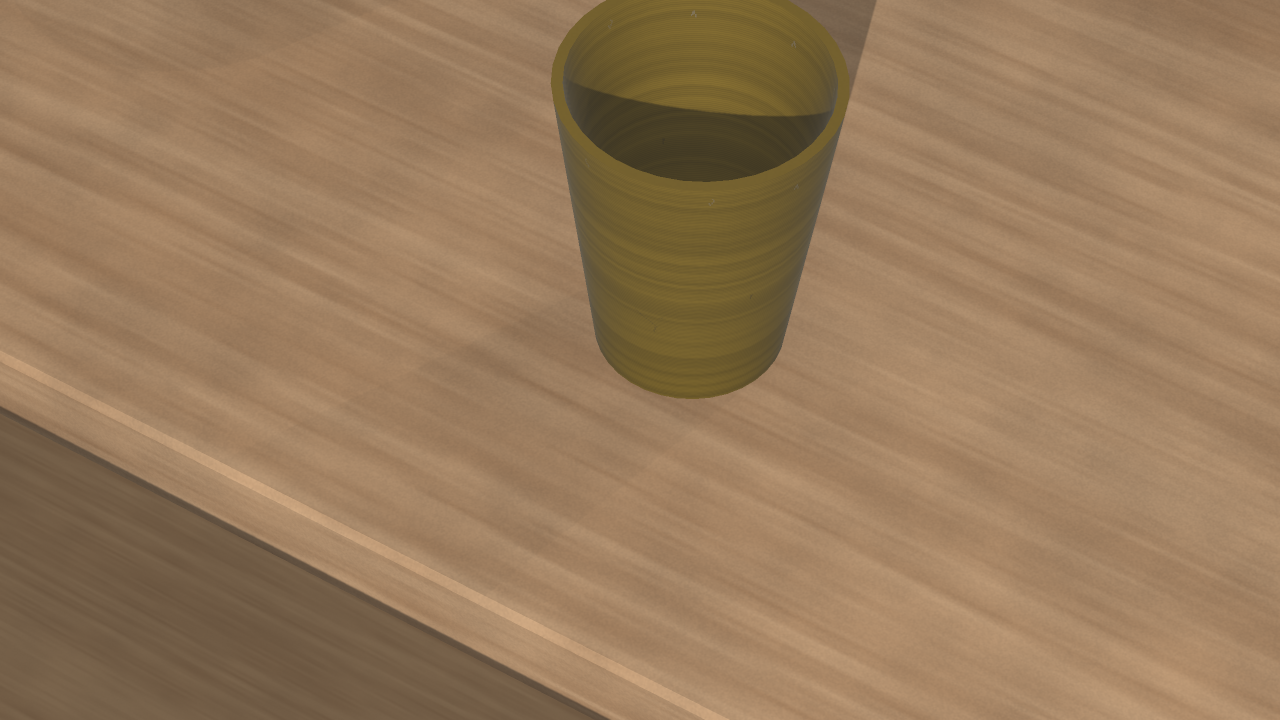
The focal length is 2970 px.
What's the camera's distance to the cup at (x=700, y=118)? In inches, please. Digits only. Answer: 31.6
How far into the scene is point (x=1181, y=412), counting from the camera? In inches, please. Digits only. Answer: 31.8
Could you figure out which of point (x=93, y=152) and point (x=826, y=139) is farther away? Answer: point (x=93, y=152)
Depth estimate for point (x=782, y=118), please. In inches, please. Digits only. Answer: 31.1
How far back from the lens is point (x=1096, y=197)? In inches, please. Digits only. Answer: 33.7
